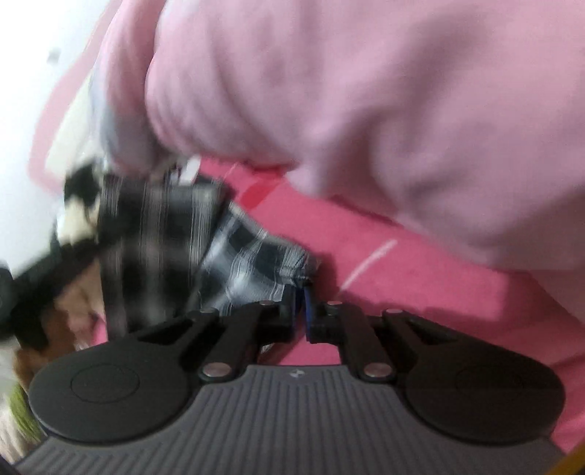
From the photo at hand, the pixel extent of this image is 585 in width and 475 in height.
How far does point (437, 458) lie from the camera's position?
32 millimetres

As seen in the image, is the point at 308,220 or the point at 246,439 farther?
the point at 308,220

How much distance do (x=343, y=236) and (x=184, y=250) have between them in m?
0.157

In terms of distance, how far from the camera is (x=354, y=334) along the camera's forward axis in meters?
0.077

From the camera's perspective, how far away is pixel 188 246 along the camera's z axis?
24.8cm

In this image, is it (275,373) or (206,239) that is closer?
(275,373)

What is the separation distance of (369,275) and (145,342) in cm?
12.3

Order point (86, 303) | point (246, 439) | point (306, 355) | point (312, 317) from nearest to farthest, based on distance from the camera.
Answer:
point (246, 439), point (312, 317), point (306, 355), point (86, 303)

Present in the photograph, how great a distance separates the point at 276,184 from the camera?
0.788 feet

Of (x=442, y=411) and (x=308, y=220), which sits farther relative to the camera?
(x=308, y=220)

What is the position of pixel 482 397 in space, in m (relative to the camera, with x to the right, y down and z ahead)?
(0.042, 0.034, 0.044)

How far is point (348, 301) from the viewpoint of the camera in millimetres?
158

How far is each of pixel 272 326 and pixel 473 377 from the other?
0.222 ft

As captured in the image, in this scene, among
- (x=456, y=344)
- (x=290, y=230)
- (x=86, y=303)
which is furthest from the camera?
(x=86, y=303)

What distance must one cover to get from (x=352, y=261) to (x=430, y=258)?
4.9cm

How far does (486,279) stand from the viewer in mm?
112

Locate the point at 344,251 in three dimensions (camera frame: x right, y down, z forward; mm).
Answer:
(30, 4, 172)

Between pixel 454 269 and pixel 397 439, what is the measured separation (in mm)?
108

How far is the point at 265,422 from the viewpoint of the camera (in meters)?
0.044

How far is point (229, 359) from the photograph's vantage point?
64 millimetres

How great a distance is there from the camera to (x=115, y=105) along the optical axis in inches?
9.02

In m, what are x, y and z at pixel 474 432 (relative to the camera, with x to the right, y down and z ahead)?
(0.035, 0.037, 0.036)

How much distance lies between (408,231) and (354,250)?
36 mm
